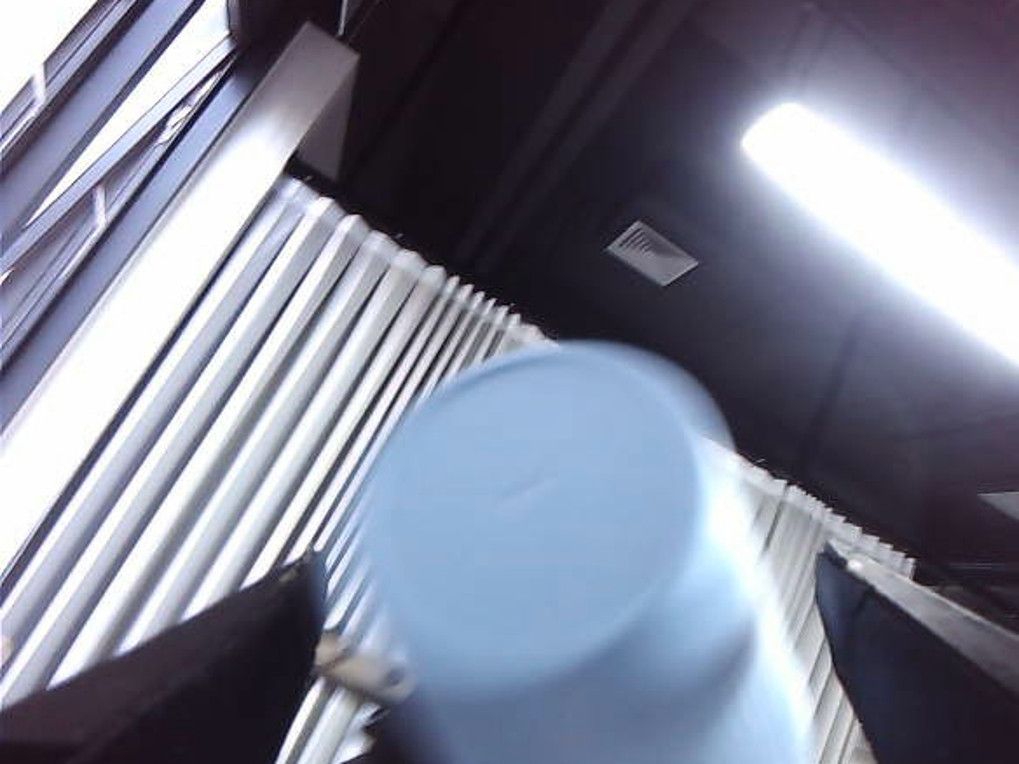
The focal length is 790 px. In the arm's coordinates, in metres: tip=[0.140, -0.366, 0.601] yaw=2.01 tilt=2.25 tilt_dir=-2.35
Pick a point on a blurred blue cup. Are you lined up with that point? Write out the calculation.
Blurred blue cup: at (524, 517)
Where the gripper would land if lowered straight down: (495, 754)
Offset right in the image ≈ -0.008 m (measured parallel to the ground, though from here the point appears right of the landing spot)
Offset up in the image ≈ -0.016 m (measured parallel to the ground, though from here the point appears above the landing spot)
Image right, in the arm's axes = (cos(yaw), sin(yaw)) = (cos(2.01), sin(2.01)) = (-0.425, 0.905)
Image up, in the arm's axes = (-sin(yaw), cos(yaw)) = (-0.905, -0.425)
Move = offset right × image right + offset up × image up = -0.008 × (-0.425, 0.905) + (-0.016) × (-0.905, -0.425) = (0.018, 0.000) m
Goal = tip + move = (0.140, -0.366) + (0.018, 0.000) = (0.158, -0.366) m
Length of the move = √(0.018² + 0.000²) = 0.018 m
Lined up (within 0.02 m)? 0.018 < 0.02, so yes
